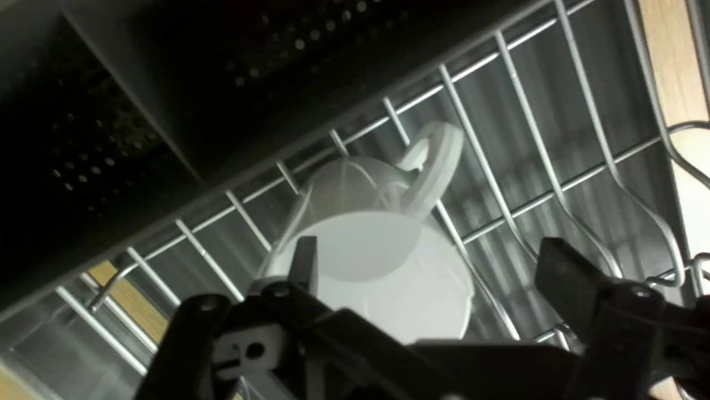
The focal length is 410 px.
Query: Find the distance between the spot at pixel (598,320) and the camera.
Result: approximately 9.6 centimetres
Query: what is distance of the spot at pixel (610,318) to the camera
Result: approximately 9.6 centimetres
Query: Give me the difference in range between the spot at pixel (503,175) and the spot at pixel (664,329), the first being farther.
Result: approximately 12.8 centimetres
